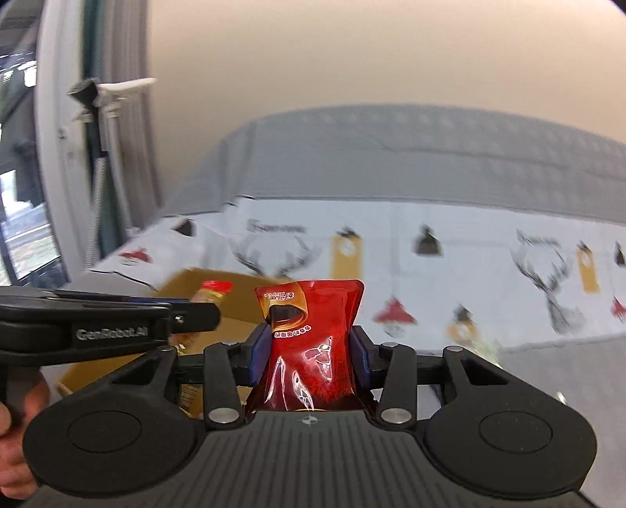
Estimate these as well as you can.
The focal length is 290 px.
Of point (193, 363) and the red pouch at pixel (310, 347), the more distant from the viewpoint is the red pouch at pixel (310, 347).
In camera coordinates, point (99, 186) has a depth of 699 millimetres.
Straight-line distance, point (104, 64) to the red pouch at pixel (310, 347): 1189 millimetres.
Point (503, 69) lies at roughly 564 millimetres from the camera.
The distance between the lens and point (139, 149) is 912 millimetres.
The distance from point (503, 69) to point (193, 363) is 964 millimetres.
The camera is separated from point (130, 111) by 825 millimetres.
